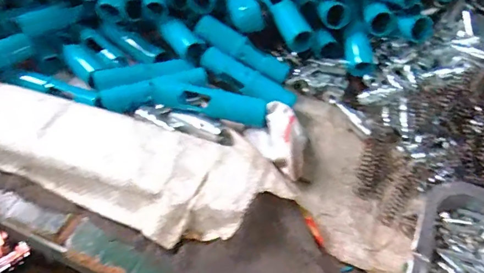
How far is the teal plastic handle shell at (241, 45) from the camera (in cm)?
48.0
